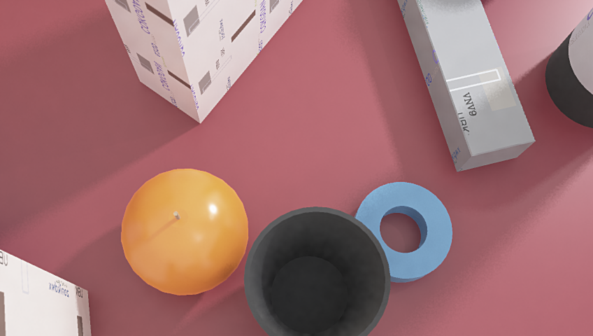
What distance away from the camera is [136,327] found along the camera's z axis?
16.51 inches

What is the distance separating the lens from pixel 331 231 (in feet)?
1.28

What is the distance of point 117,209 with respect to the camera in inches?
17.43

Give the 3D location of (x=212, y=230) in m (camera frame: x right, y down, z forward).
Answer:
(-0.048, 0.036, 0.372)

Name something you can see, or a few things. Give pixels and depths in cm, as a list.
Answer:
- cup (317,275): 43.1 cm

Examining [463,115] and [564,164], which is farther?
[564,164]

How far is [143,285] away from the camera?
42.8cm

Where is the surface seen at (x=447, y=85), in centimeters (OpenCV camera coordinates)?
(10.4, -5.7, 44.2)

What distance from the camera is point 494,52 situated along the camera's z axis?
452 millimetres

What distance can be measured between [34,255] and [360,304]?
8.63 inches

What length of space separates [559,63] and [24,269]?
37.6 cm

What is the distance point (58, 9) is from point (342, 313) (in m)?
0.31

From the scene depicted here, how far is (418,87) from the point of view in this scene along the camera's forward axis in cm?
48.1

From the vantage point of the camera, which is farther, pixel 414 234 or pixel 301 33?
pixel 301 33

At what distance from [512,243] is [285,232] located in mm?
170

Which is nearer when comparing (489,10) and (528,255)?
(528,255)

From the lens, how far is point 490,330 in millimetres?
428

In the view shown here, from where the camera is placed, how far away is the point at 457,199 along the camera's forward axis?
0.46 metres
